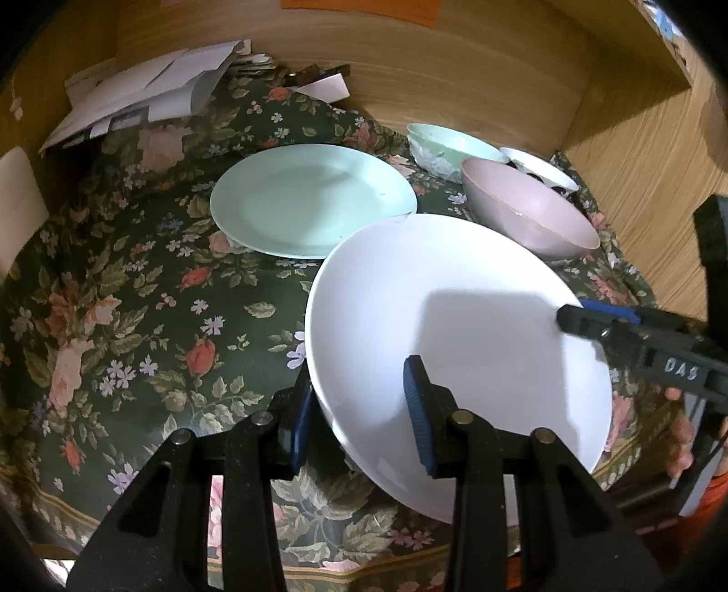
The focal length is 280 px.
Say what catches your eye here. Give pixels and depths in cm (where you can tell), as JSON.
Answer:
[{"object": "pink bowl", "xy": [528, 210]}, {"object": "white plate", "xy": [460, 328], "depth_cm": 15.6}, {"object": "floral cloth", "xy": [137, 283], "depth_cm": 15.4}, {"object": "mint plate", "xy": [314, 201], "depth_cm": 24.3}, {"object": "mint bowl", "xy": [451, 146]}, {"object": "white black-spotted bowl", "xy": [542, 173]}]

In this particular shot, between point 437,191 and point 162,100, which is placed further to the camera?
point 437,191

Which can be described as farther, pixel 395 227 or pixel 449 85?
pixel 449 85

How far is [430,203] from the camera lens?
0.273 meters

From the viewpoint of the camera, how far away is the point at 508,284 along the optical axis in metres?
0.180

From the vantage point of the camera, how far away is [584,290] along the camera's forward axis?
218 mm

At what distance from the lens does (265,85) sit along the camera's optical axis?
20.2 centimetres

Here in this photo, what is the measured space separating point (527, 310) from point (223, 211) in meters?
0.244

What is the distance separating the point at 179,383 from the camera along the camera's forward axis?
0.120 m

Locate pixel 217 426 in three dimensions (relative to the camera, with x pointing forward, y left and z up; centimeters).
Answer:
(11.0, 7.1, -6.4)

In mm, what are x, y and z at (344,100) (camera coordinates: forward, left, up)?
(328, 29, 275)

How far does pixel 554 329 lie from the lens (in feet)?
0.525

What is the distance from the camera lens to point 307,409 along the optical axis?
3.31 inches

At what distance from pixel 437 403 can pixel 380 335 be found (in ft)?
0.189

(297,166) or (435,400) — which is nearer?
(435,400)

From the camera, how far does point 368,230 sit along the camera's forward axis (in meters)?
0.161

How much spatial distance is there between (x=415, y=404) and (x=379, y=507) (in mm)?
63

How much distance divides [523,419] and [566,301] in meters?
0.101
